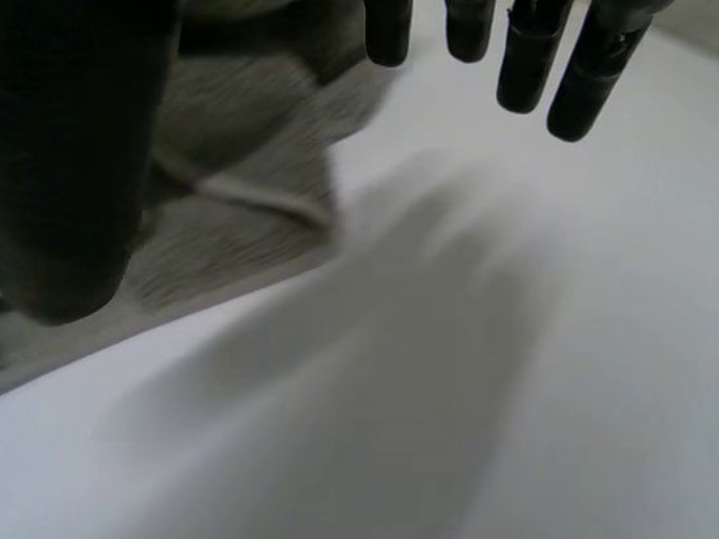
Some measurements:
### Estimate the distance from the camera to the spot at (582, 180). Reply in plain English.
The spot at (582, 180) appears at a camera distance of 34.6 cm.

### Is it the spot at (694, 281) or the spot at (573, 415) that's farther from the camera? Reply in plain English.
From the camera's viewpoint, the farther of the spot at (694, 281) and the spot at (573, 415) is the spot at (694, 281).

### Would the spot at (587, 298) be farther from the viewpoint than the spot at (242, 521)? Reply YES or NO.
YES

